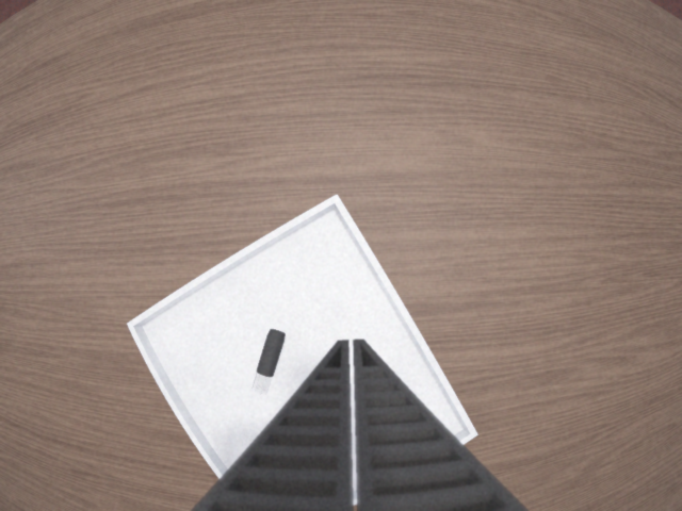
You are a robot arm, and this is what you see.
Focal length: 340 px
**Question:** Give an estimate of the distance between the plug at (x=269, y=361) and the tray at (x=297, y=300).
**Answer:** 50 mm

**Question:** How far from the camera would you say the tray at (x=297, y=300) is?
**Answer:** 252 mm

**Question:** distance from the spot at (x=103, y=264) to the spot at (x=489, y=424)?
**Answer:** 365 mm

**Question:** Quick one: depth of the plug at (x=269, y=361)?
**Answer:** 234 mm

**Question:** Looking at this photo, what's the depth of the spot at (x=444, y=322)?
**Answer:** 255 mm

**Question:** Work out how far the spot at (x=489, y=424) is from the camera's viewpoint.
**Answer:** 246 mm

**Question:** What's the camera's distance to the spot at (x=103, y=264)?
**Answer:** 255 mm

